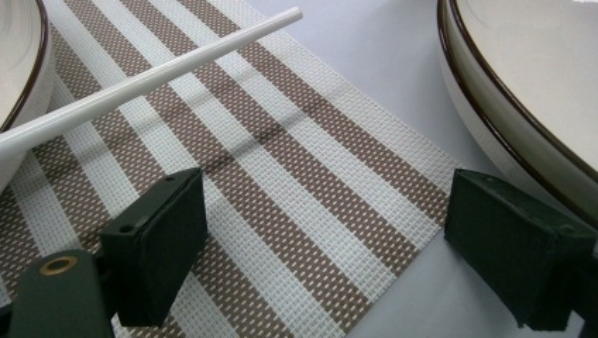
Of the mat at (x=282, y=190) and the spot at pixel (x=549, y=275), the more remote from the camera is the mat at (x=282, y=190).
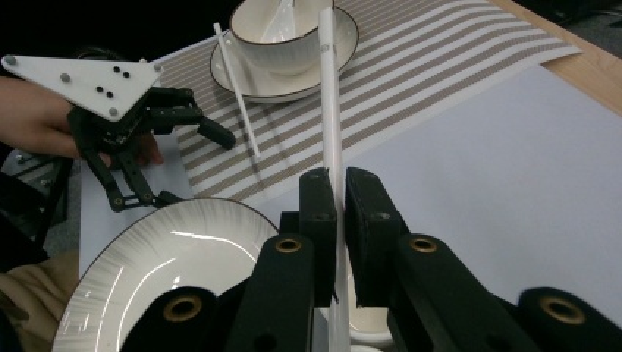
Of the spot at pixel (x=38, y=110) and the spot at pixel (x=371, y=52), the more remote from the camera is the spot at pixel (x=371, y=52).
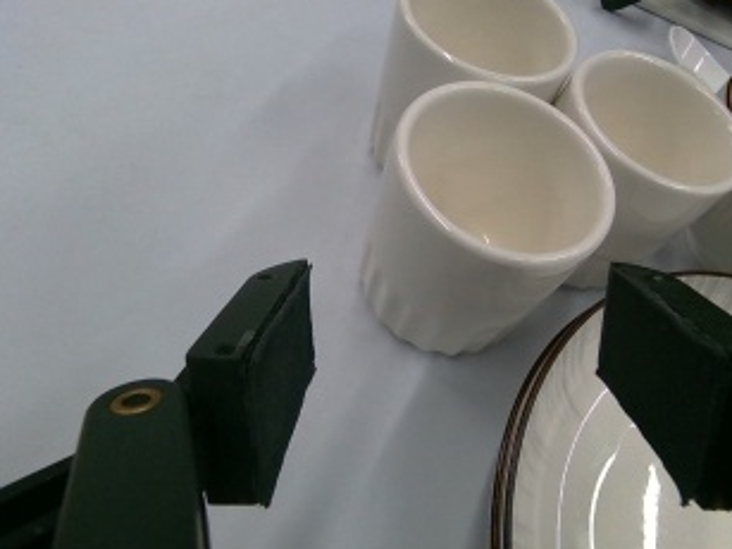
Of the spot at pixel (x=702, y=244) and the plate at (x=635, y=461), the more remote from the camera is the spot at pixel (x=702, y=244).
